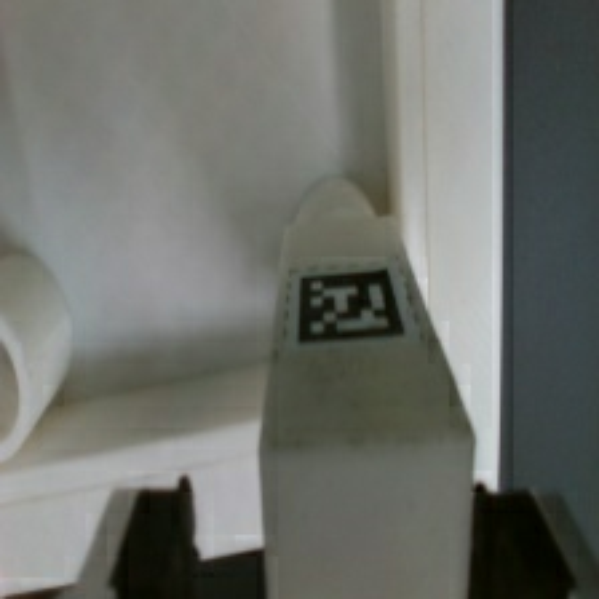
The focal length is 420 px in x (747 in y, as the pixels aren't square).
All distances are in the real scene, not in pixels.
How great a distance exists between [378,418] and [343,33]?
9.0 cm

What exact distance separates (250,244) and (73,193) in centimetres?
6.1

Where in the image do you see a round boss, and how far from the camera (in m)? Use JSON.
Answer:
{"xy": [22, 348], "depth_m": 0.130}

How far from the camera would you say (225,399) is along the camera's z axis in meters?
0.147

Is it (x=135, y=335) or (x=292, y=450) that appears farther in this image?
(x=135, y=335)

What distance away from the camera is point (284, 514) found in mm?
64

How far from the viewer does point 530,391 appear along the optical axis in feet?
0.527

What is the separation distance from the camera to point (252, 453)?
13.7cm

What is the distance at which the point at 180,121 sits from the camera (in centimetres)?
14.1

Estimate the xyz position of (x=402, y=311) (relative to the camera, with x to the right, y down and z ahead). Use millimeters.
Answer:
(20, 2, 86)

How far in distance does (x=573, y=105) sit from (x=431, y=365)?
0.342 ft

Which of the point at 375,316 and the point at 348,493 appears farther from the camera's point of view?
the point at 375,316

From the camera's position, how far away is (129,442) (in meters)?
0.141

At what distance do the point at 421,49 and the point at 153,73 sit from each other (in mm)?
84

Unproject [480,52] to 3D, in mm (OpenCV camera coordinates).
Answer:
(46, -35, 110)

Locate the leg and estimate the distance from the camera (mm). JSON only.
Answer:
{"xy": [362, 429], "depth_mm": 64}

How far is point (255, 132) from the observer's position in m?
0.141

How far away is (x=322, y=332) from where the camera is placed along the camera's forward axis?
0.083 m

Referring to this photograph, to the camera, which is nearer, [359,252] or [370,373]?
[370,373]
